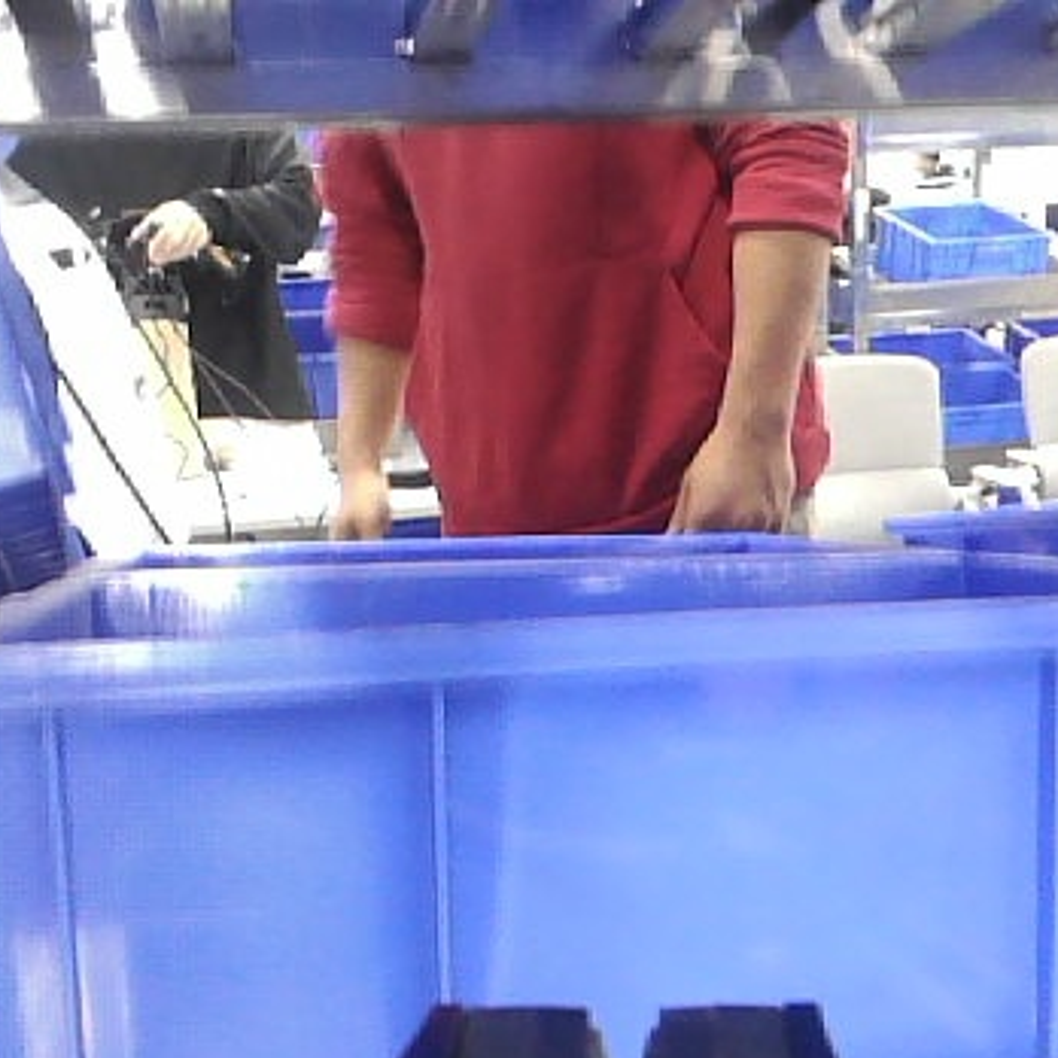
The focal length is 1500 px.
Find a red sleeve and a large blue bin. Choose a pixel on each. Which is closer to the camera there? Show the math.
Red sleeve: at (788, 168), depth ≈ 121.0 cm
Large blue bin: at (1016, 813), depth ≈ 49.3 cm
Compare the depths: 49.3 < 121.0
Closer: large blue bin
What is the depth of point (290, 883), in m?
0.435
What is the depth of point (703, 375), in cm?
131.2
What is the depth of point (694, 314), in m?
1.303
